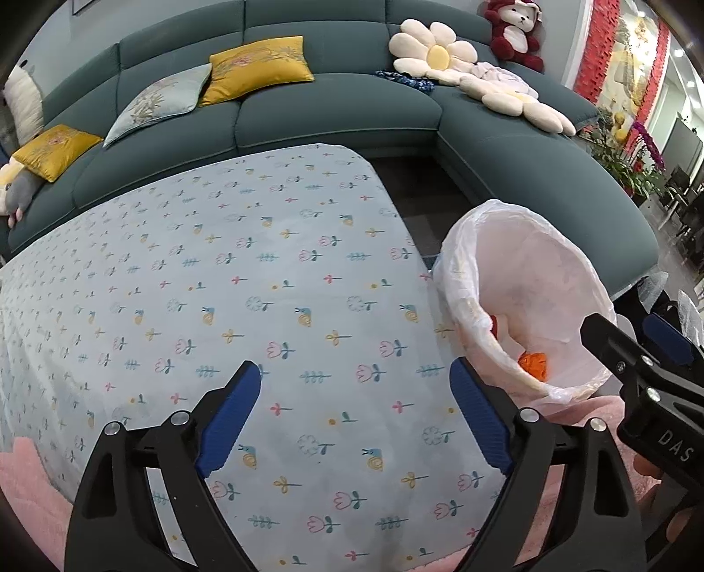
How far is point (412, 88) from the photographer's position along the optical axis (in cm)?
81.4

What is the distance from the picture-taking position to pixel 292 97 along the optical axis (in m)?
0.702

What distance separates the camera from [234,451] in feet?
0.558

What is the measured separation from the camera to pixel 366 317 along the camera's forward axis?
24.5cm

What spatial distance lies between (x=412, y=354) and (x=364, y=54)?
1.345 meters

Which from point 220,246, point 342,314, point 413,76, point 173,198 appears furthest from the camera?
point 413,76

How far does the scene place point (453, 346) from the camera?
0.755ft

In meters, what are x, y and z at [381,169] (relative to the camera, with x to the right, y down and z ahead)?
(0.129, -0.527, 1.139)

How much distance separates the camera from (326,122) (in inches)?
28.12

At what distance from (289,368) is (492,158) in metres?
0.714

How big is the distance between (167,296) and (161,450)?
0.247m

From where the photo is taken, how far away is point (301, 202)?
332 millimetres

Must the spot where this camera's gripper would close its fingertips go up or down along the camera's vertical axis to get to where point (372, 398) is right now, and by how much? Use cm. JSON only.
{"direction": "down", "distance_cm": 5.5}

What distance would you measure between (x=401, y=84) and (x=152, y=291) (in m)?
1.061

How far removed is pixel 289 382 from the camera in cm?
20.8

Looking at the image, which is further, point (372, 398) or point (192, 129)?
point (192, 129)

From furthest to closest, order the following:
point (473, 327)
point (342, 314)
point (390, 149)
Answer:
point (390, 149)
point (342, 314)
point (473, 327)

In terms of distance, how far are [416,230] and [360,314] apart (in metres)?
0.767

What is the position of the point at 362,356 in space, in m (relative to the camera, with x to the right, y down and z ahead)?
(0.008, 0.059, 0.224)

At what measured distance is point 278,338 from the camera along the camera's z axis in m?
0.230

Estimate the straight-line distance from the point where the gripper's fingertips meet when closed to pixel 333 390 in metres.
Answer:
0.091

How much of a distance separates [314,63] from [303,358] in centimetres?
126.7

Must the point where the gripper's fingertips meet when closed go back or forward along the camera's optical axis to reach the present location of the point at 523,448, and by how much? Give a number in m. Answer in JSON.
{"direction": "back", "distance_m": 0.073}

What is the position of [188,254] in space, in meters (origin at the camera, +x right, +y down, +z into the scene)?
(-0.198, -0.038, 0.281)

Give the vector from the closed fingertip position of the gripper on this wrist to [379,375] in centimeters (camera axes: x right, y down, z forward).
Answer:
(2.2, 3.9, 8.4)

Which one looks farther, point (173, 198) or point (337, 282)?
point (173, 198)
